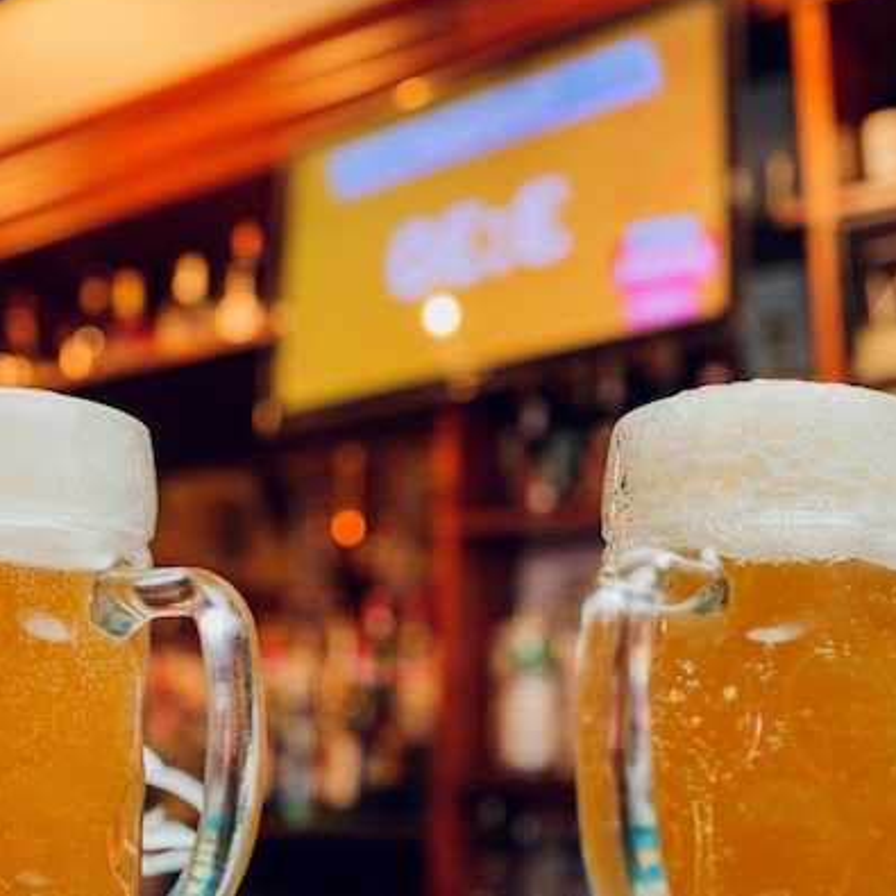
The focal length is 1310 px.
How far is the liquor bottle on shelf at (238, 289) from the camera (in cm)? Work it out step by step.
Edges: (239, 222), (239, 343)
Actual span ≈ 31.4 cm
Span in the image = 343 - 222 = 121 px
Distance = focal length × actual span / span in the image = 1310 × 31.4 / 121 = 340.0 cm
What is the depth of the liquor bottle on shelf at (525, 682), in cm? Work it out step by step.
Edges: (522, 609), (533, 775)
Actual span ≈ 32.0 cm
Span in the image = √((533 - 522)² + (775 - 609)²) = 166 px
Distance = focal length × actual span / span in the image = 1310 × 32.0 / 166 = 252.5 cm
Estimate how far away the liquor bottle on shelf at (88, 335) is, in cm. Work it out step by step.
Edges: (105, 276), (70, 380)
Actual span ≈ 31.8 cm
Span in the image = √((105 - 70)² + (380 - 276)²) = 110 px
Distance = focal length × actual span / span in the image = 1310 × 31.8 / 110 = 378.7 cm
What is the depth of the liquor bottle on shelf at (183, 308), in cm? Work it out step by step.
Edges: (191, 251), (179, 352)
Actual span ≈ 27.1 cm
Span in the image = √((191 - 179)² + (352 - 251)²) = 102 px
Distance = focal length × actual span / span in the image = 1310 × 27.1 / 102 = 348.0 cm
